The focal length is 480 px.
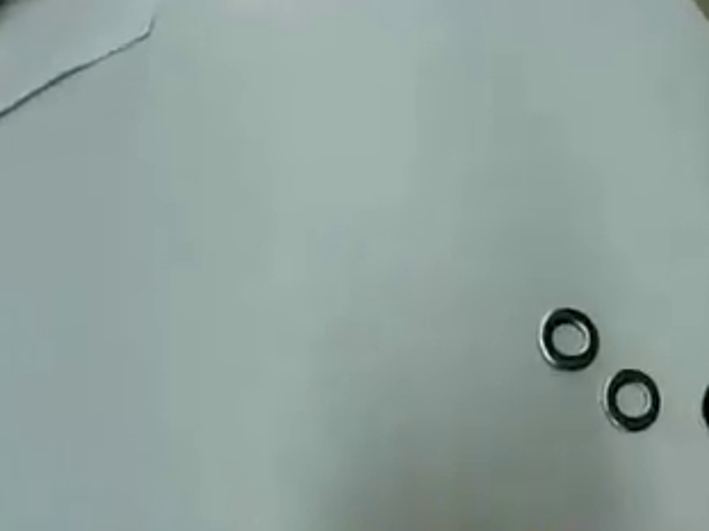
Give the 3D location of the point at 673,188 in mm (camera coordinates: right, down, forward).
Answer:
(119, -37, 155)

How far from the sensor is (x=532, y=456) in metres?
0.123

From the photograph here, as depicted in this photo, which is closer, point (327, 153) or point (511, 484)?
point (511, 484)

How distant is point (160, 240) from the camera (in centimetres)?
18.1

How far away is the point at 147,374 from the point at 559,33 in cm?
23.2

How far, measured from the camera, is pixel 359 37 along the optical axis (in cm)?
21.5

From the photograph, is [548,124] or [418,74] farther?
[418,74]

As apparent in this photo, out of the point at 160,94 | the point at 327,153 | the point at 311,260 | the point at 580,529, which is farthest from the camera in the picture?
the point at 160,94

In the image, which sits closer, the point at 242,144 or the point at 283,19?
the point at 242,144

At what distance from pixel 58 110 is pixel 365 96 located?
196 mm

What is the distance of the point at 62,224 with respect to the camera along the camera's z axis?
0.656ft

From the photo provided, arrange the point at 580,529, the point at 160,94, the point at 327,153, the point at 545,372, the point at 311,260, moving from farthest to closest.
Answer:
the point at 160,94
the point at 327,153
the point at 311,260
the point at 545,372
the point at 580,529

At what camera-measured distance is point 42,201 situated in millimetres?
212

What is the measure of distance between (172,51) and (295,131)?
4.63 inches

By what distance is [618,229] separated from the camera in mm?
151

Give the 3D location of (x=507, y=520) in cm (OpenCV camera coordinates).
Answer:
(4.3, 7.1, 11.6)

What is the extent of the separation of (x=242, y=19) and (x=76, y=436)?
22.3 cm

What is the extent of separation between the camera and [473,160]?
17.1 centimetres

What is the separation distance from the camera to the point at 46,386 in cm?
16.4

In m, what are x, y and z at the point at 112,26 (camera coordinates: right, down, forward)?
(-0.169, -0.178, 0.279)

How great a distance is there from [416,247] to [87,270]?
136 millimetres

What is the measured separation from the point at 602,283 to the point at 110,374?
6.92 inches

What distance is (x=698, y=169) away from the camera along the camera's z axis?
0.515 feet
